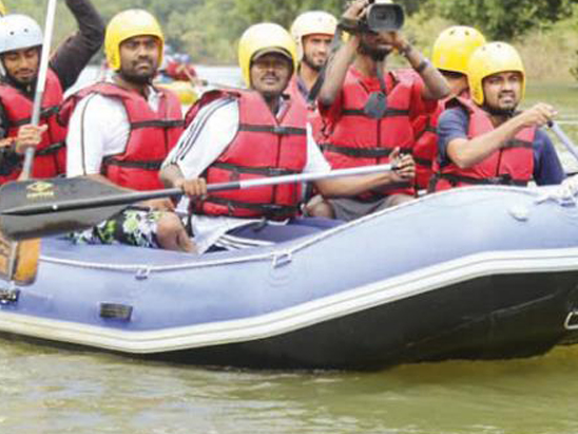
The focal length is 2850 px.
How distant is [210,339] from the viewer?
424 inches

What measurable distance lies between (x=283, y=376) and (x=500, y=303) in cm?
120

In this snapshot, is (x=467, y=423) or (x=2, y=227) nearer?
(x=467, y=423)

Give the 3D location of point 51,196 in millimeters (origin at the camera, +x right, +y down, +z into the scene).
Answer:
(-945, -80, 11316)

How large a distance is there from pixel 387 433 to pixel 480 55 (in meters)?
1.96

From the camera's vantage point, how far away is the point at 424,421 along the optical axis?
9721mm

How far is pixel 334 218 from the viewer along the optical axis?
39.6 feet

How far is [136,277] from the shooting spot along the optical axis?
1110 cm

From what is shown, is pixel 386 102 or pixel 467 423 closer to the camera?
pixel 467 423

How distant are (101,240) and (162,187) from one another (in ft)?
1.11

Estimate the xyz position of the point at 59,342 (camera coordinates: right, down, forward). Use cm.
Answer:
(-95, 52, 1185)

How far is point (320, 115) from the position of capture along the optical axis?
1267 centimetres

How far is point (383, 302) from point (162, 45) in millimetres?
2737

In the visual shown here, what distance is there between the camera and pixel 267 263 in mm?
10525

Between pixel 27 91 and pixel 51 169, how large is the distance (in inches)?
14.7

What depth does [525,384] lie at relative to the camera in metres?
10.5

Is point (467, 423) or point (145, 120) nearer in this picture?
point (467, 423)

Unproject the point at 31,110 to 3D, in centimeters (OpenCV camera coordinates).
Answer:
(-116, -48, 1276)

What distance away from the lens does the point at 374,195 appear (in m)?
12.0

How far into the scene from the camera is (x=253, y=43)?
1117 centimetres

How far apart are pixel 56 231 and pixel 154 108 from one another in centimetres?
105
